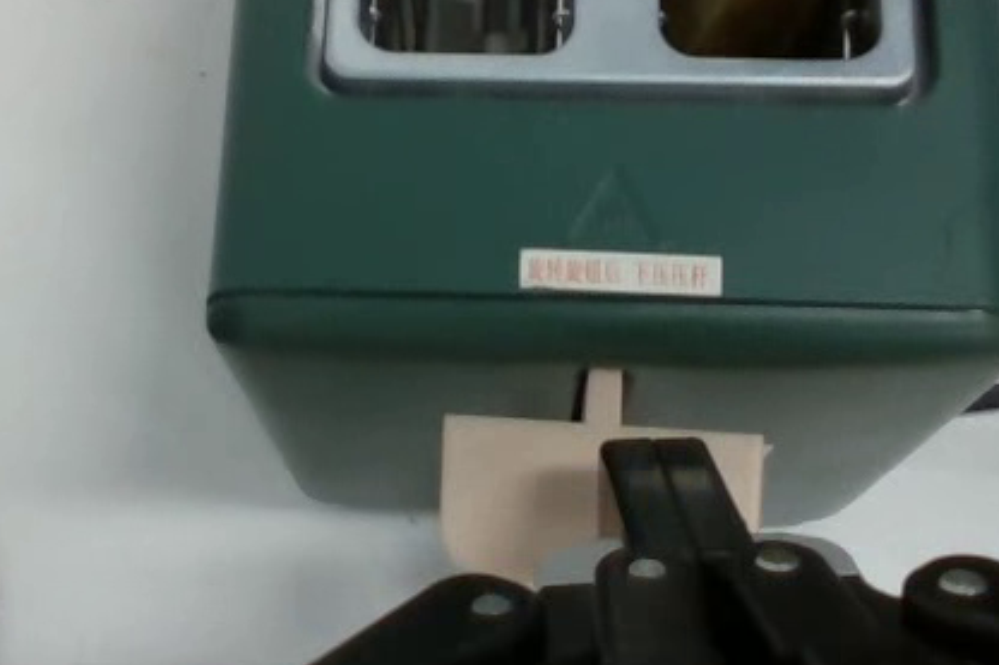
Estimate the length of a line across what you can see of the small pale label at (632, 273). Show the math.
True span: about 3.0 cm
Edges: (519, 268), (720, 277)
Span in pixels = sqrt((720 - 519)^2 + (277 - 268)^2) = 201 px
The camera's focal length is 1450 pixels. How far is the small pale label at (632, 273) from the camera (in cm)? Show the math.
Depth = focal length * true span / span in pixels = 1450 * 3.0 / 201 = 21.6 cm
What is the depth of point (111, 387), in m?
0.378
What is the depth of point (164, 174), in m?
0.397
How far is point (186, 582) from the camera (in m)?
0.361
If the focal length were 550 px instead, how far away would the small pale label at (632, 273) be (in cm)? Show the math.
Depth = focal length * true span / span in pixels = 550 * 3.0 / 201 = 8.2 cm
